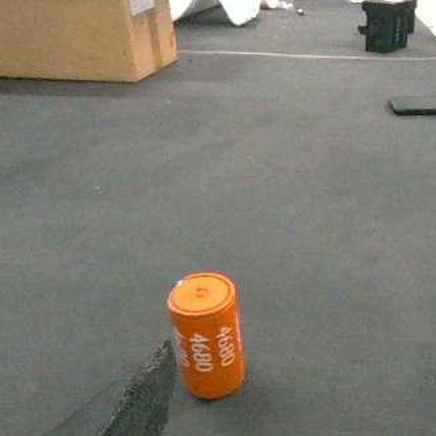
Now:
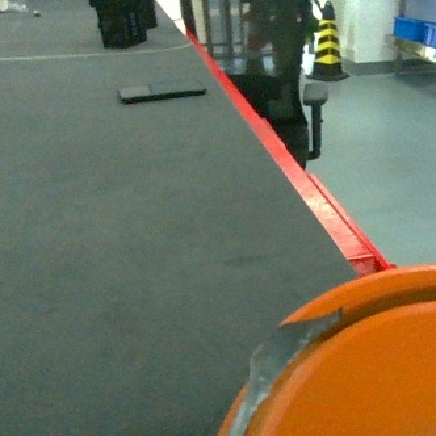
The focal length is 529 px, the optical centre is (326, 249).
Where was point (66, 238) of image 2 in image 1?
[359, 267]
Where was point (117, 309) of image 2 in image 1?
[429, 379]
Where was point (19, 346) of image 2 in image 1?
[327, 400]
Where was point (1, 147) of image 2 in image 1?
[284, 147]
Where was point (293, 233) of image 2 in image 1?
out of view
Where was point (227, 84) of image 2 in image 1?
out of view
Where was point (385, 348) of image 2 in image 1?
out of view
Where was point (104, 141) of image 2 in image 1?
[381, 155]
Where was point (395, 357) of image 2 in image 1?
out of view
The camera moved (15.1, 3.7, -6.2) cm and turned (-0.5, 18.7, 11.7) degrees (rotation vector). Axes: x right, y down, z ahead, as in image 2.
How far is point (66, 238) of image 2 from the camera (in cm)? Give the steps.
Match in image 1: (359, 267)
Lens distortion: small
Corrected for the turn = (359, 267) rotated by (0.5, -18.7, -11.7) degrees = (187, 274)
Parallax in x = 187 − 66 = 121 px
Pixels from centre = 187 − 326 = -139 px
Depth = (focal length × move right − pixels from centre × move ahead) ÷ parallax = (529 × 15.1 − (-139) × (-6.2)) ÷ 121 = (7987.9 − 861.8) ÷ 121 = 7126.1 ÷ 121 = 58.9 cm
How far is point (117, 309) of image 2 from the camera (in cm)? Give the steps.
Match in image 1: (429, 379)
Lens distortion: small
Corrected for the turn = (429, 379) rotated by (0.5, -18.7, -11.7) degrees = (279, 366)
Parallax in x = 279 − 117 = 162 px
Pixels from centre = 279 − 326 = -47 px
Depth = (focal length × move right − pixels from centre × move ahead) ÷ parallax = (529 × 15.1 − (-47) × (-6.2)) ÷ 162 = (7987.9 − 291.4) ÷ 162 = 7696.5 ÷ 162 = 47.5 cm
